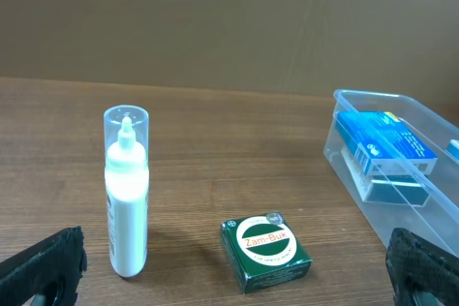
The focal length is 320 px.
Q1. Not the length, the width: how wide is the white calamine lotion bottle? (Unit: metres)
A1. 0.027 metres.

Q2. closest to cam between the green Zam-Buk box and the white calamine lotion bottle?
A2. The white calamine lotion bottle.

Q3. Q: distance between the white calamine lotion bottle located at <126, 117> and the green Zam-Buk box located at <270, 260>? (Unit: metres)
A3. 0.168 metres.

Q4. Could you tell me the width of the green Zam-Buk box? (Unit: metres)
A4. 0.065 metres.

